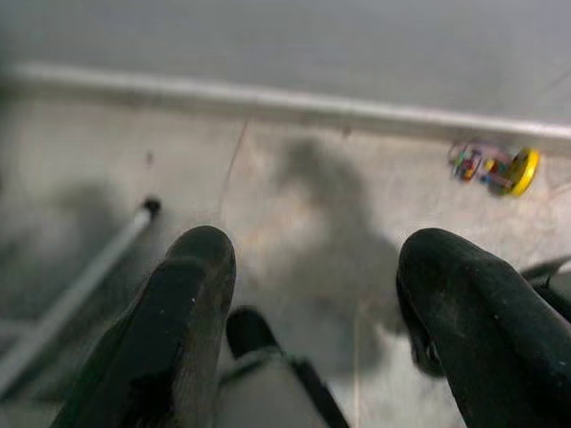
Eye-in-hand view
Q: how far away is the surface at (352, 319) from the camera in this shot
1. 1740 millimetres
2. 2801 millimetres
3. 1081 millimetres
4. 671 millimetres
A: 4
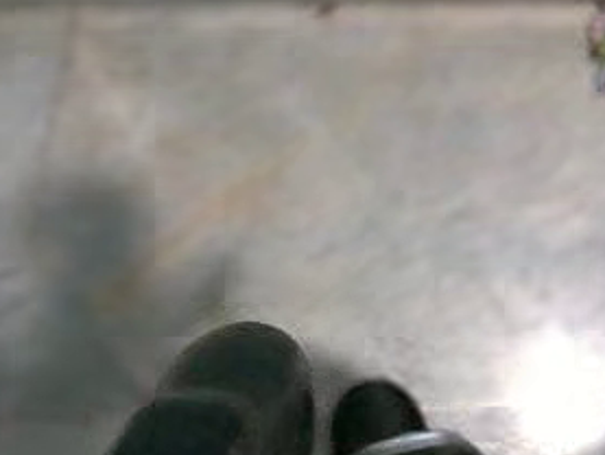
Q: how far away is the marble floor @ (392, 193) from the camera in this shot
1. 148 millimetres
2. 1397 millimetres
3. 660 millimetres
4. 312 millimetres
A: 3
